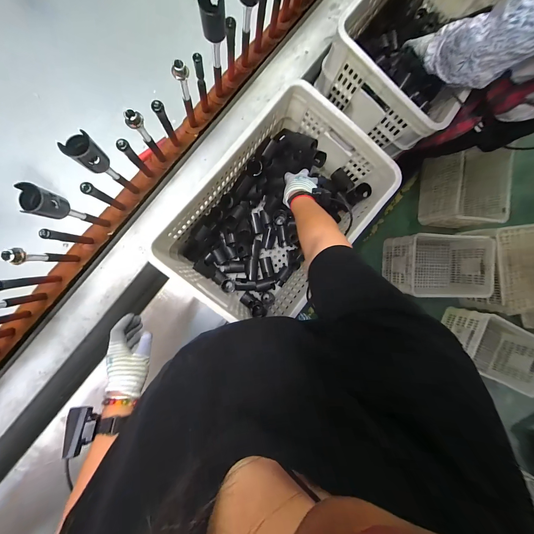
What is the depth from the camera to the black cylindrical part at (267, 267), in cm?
78.3
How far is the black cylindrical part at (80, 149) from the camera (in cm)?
36.9
